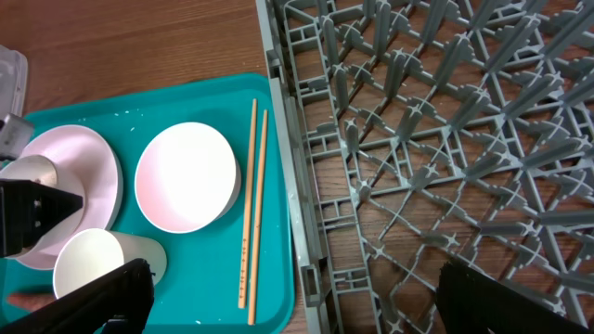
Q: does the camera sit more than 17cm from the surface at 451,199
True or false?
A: True.
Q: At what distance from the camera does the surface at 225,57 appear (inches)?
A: 15.9in.
